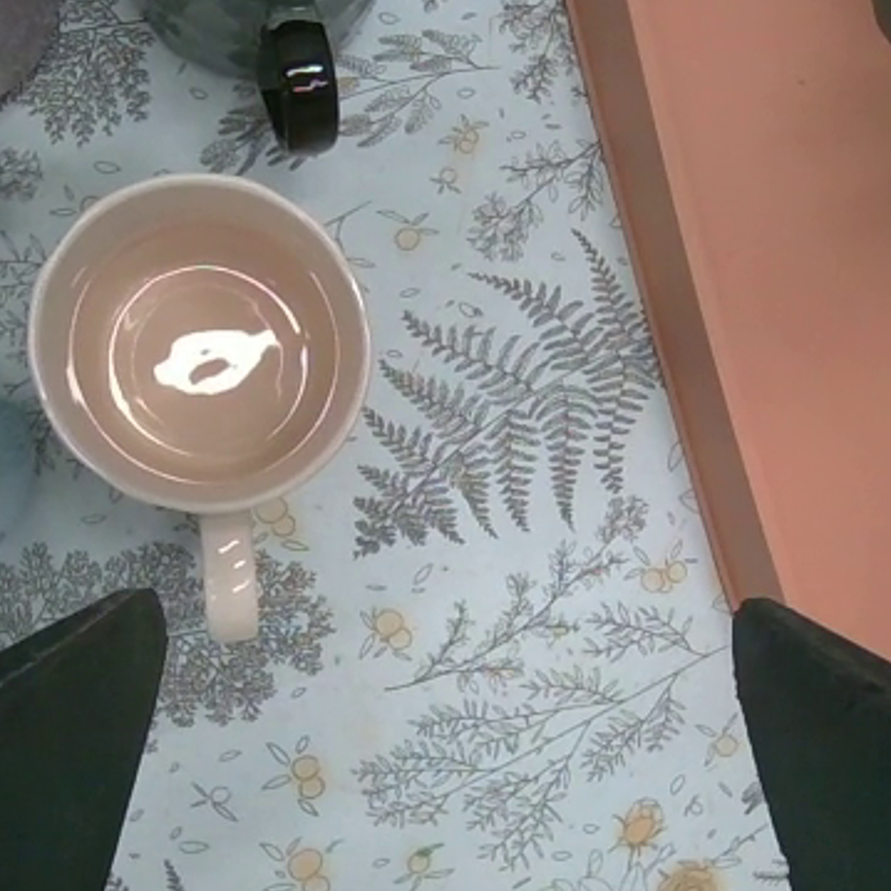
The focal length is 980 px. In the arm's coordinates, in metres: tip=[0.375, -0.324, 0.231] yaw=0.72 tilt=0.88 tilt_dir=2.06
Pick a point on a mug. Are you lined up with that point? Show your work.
Mug: at (194, 321)
Going straight down, the gripper lands at: (300, 530)
Gap right in the image ≈ -0.036 m
Gap up in the image ≈ 0.064 m
Image right, in the arm's axes = (cos(yaw), sin(yaw)) = (cos(0.72), sin(0.72)) = (0.752, 0.659)
Image up, in the arm's axes = (-sin(yaw), cos(yaw)) = (-0.659, 0.752)
Move = gap right × image right + gap up × image up = -0.036 × (0.752, 0.659) + 0.064 × (-0.659, 0.752) = (-0.069, 0.024) m
Target = tip + move = (0.375, -0.324) + (-0.069, 0.024) = (0.306, -0.300) m
Distance to move = √((-0.069)² + 0.024²) = 0.073 m
Lined up (within 0.02 m)? 0.073 ≥ 0.02, so no
